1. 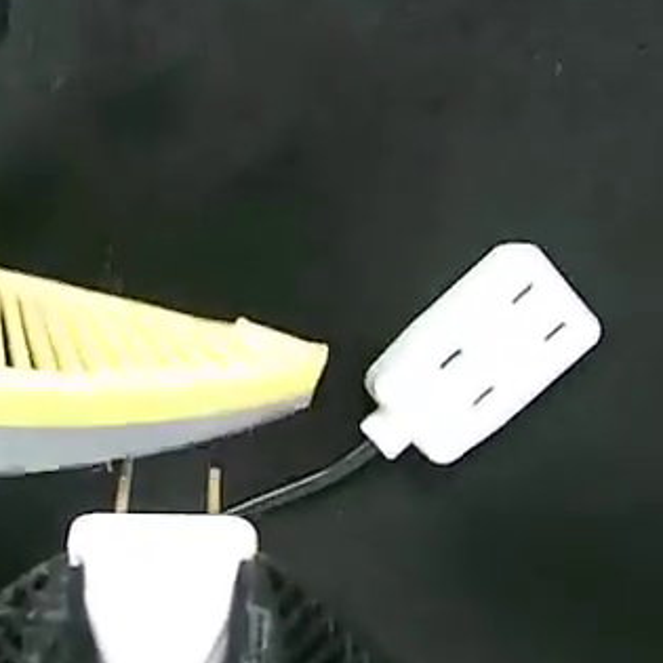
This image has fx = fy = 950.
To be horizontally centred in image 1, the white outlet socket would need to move left.
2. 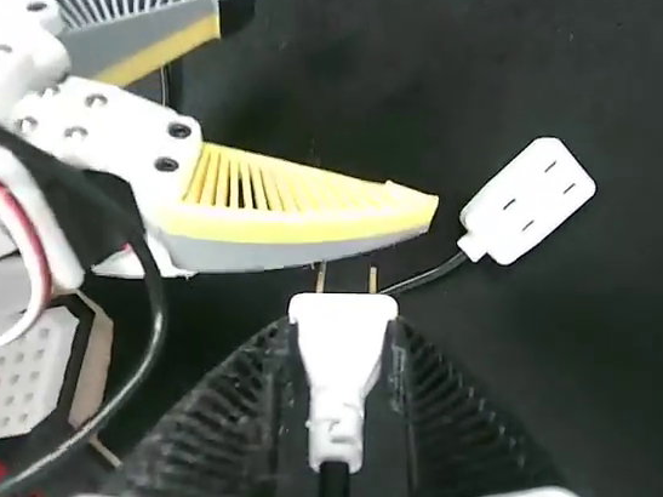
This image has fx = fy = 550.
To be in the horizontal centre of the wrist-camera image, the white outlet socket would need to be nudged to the left.
